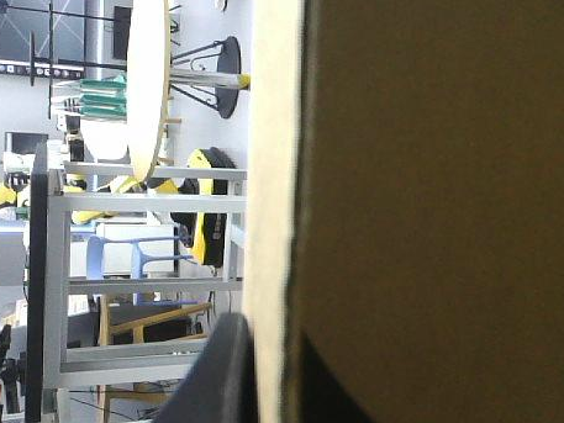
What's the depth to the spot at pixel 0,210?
321.8 centimeters.

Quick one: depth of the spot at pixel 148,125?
222.7 centimeters.

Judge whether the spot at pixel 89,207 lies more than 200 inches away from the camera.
Nope.

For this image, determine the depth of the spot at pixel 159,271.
426.4 centimeters.

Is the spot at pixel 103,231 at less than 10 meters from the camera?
Yep.

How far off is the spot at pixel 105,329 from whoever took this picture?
337.1 centimeters.

